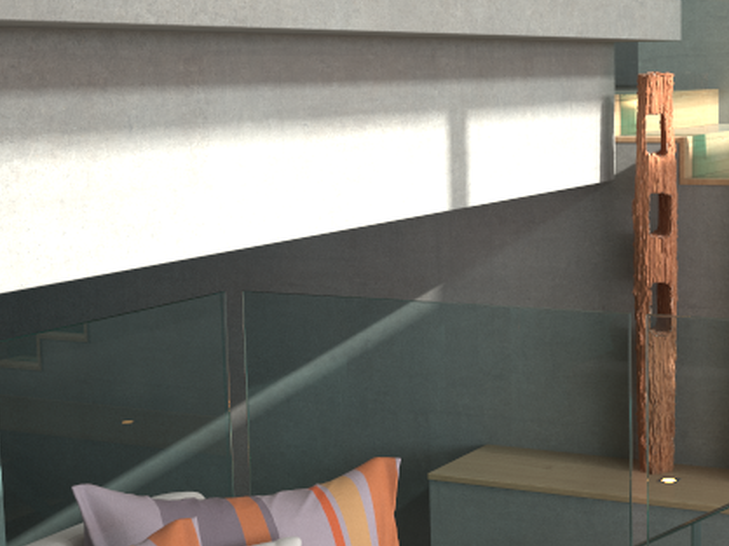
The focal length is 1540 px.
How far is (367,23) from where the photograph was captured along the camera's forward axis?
4.13m

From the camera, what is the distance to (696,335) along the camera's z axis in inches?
165

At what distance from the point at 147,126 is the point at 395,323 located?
3.90ft

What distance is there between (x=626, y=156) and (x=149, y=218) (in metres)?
3.05

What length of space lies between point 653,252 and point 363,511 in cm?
327

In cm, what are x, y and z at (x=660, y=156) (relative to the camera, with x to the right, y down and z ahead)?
(119, -47, 616)

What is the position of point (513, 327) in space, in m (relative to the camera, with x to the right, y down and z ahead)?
(0.44, 0.16, 4.50)

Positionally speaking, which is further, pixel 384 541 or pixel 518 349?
pixel 518 349

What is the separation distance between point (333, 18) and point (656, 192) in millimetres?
2549

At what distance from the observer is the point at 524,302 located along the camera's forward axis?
6739 millimetres

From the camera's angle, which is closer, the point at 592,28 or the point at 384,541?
the point at 384,541

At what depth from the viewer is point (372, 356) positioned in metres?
4.76

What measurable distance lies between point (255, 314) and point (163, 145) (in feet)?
3.89

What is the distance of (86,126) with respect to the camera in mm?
3648

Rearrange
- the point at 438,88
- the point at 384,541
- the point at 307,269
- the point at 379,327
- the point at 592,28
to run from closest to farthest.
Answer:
the point at 384,541 < the point at 379,327 < the point at 438,88 < the point at 592,28 < the point at 307,269

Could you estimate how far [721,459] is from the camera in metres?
4.21

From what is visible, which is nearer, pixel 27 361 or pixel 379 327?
pixel 27 361

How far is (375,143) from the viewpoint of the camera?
15.6 ft

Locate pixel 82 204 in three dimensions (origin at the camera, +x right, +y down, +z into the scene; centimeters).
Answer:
(-65, -16, 365)

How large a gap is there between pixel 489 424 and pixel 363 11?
4.24 ft

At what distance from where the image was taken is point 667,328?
13.9 ft

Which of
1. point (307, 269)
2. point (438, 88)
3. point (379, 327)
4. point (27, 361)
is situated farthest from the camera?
point (307, 269)

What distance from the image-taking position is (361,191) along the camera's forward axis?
470cm
